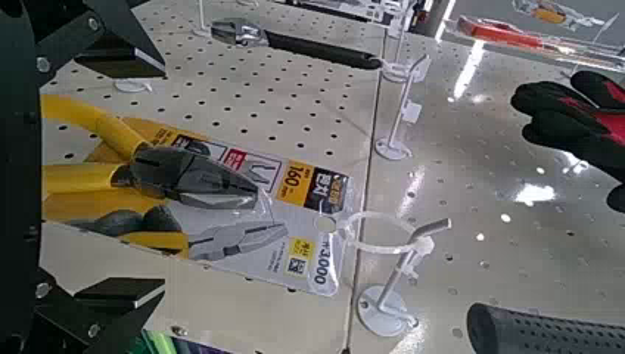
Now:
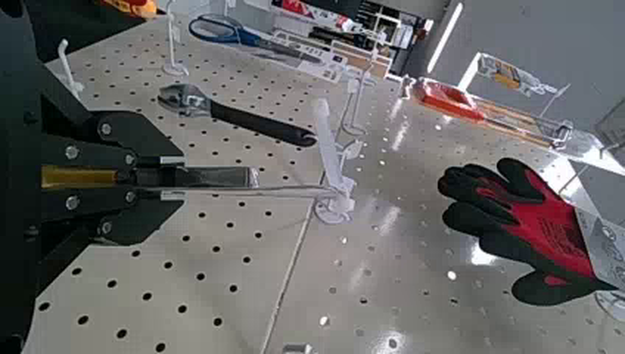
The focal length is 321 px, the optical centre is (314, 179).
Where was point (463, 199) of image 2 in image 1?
[549, 108]
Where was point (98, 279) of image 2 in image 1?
hidden
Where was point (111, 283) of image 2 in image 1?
hidden
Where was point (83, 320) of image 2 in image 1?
hidden
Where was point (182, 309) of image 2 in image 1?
hidden
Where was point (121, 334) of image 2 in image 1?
hidden
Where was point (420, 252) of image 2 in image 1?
[491, 183]
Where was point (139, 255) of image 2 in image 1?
hidden
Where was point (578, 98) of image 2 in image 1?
hidden
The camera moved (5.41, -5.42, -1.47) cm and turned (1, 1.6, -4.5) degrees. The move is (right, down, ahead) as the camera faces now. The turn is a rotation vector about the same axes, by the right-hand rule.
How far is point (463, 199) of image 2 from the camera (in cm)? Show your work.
Match in image 1: (549, 108)
Lens distortion: small
Without the rotation = (549, 108) rotated by (-1, -1.6, 4.5) degrees = (539, 133)
Disparity in x = 539 - 463 = 76 px
Pixels from centre = 539 - 314 = 225 px
Depth = (focal length * move right - pixels from centre * move ahead) / disparity = (321 * 5.41 - 225 * (-1.47)) / 76 = (1736.61 - (-330.75)) / 76 = 2067.36 / 76 = 27.2 cm
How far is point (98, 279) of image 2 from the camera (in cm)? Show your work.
Match in image 1: hidden, so can't triangulate
Estimated depth ≈ 24.3 cm
